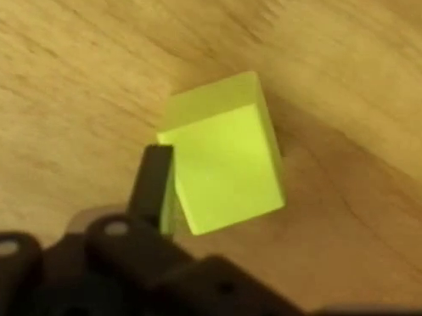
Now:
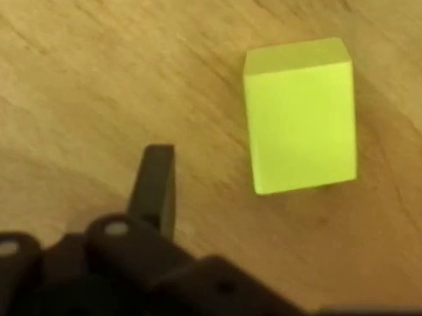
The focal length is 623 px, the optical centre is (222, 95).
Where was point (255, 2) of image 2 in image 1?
[167, 52]
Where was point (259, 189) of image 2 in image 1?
[195, 230]
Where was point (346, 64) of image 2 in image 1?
[248, 108]
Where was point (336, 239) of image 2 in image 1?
[293, 250]
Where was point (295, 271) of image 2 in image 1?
hidden
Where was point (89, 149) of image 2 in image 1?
[41, 209]
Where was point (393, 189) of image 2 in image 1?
[338, 196]
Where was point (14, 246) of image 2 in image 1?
on the gripper
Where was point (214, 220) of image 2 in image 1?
hidden
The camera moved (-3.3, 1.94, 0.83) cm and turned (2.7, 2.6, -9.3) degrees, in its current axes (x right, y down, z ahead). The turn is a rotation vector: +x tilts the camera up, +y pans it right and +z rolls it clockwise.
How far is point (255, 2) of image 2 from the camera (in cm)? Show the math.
Match in image 1: (167, 52)
Lens distortion: small
Without the rotation = (167, 52) rotated by (-2.7, -2.6, 9.3) degrees = (144, 71)
Disparity in x = 144 - 255 = -111 px
Pixels from centre = 144 - 222 = -78 px
Depth = (focal length · move right - pixels from centre · move ahead) / disparity = (623 · (-3.3) - (-78) · 0.83) / (-111) = (-2055.9 - (-64.74)) / (-111) = -1991.16 / (-111) = 17.9 cm
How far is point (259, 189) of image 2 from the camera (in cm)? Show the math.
Match in image 1: (195, 230)
Lens distortion: small
Without the rotation = (195, 230) rotated by (-2.7, -2.6, 9.3) degrees = (142, 253)
Disparity in x = 142 - 259 = -117 px
Pixels from centre = 142 - 222 = -80 px
Depth = (focal length · move right - pixels from centre · move ahead) / disparity = (623 · (-3.3) - (-80) · 0.83) / (-117) = (-2055.9 - (-66.4)) / (-117) = -1989.5 / (-117) = 17.0 cm
